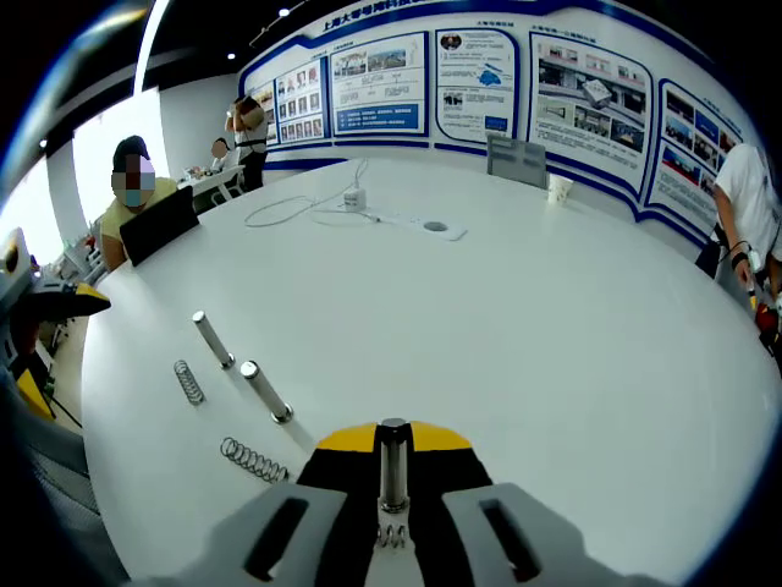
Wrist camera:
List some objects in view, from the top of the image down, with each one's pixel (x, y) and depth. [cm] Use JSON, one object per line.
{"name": "gray mesh chair", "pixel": [510, 159], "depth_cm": 138.5}
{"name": "white paper cup", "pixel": [559, 186], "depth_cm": 54.1}
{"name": "white power adapter", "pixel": [354, 199], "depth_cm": 44.3}
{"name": "white power strip", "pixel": [449, 231], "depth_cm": 39.2}
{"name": "metal coil spring", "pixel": [191, 388], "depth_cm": 16.1}
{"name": "metal coil spring", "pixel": [254, 462], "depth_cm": 12.2}

